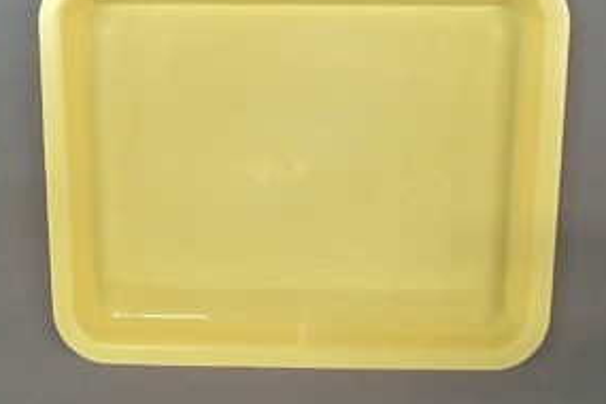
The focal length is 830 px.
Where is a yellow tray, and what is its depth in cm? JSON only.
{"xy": [303, 156], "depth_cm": 55.9}
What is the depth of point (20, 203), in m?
0.573
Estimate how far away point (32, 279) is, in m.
0.583
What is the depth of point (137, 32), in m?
0.547
